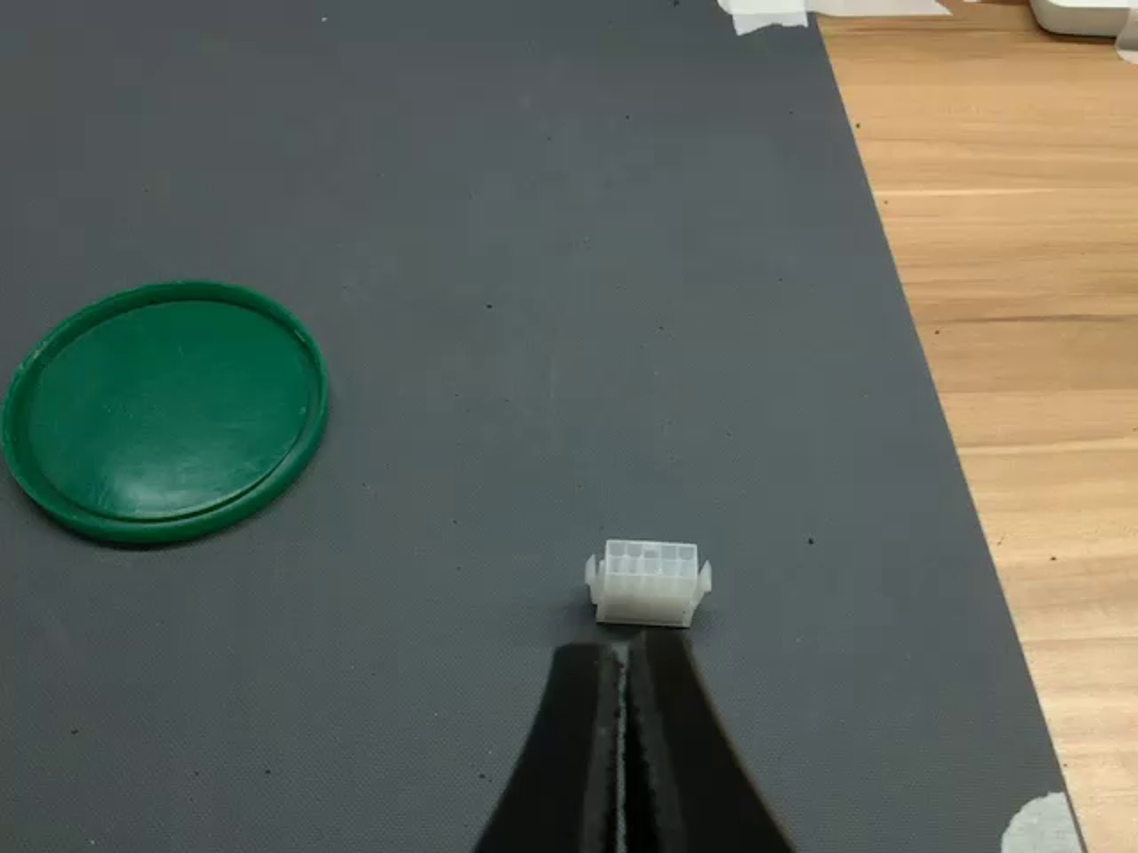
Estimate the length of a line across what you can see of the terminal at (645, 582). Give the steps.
True size ≈ 3.1 cm
Edges: (585, 579), (710, 587)
Size in pixels = √((710 - 585)² + (587 - 579)²) = 125 px
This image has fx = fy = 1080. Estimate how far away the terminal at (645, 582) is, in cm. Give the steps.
Distance = focal length · true size / size in pixels = 1080 · 3.1 / 125 = 26.8 cm
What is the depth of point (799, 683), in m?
0.266
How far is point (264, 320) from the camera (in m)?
0.323
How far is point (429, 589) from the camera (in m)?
0.277
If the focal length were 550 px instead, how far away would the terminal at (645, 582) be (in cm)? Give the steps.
Distance = focal length · true size / size in pixels = 550 · 3.1 / 125 = 13.6 cm
